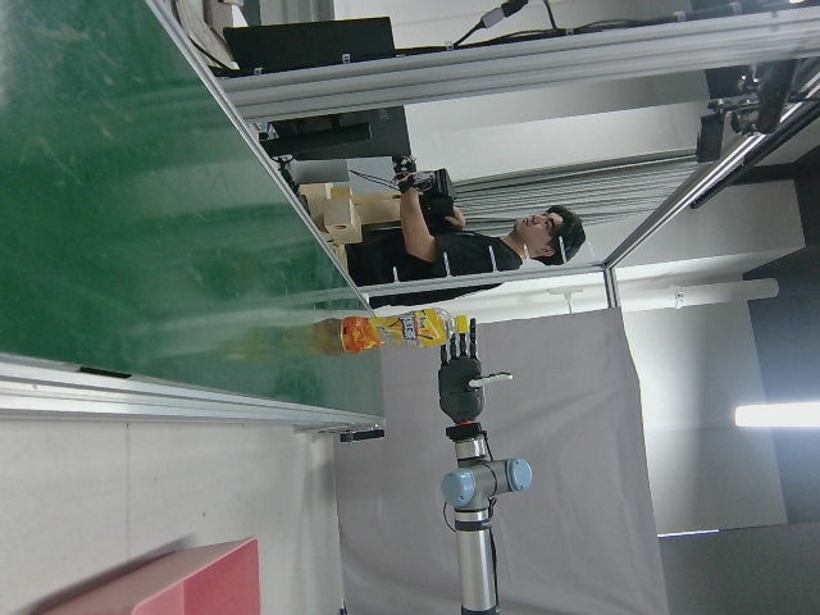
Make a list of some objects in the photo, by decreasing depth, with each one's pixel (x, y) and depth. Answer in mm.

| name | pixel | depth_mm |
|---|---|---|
| cardboard box | [341, 219] | 2050 |
| grey curtain | [582, 540] | 1716 |
| orange drink bottle | [390, 335] | 1068 |
| pink box | [221, 578] | 773 |

